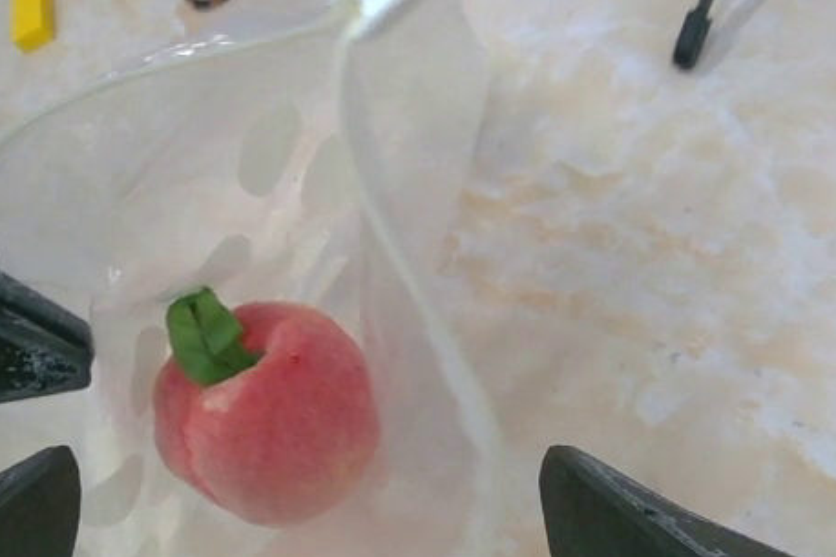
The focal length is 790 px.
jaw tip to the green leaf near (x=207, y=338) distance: 3.3 in.
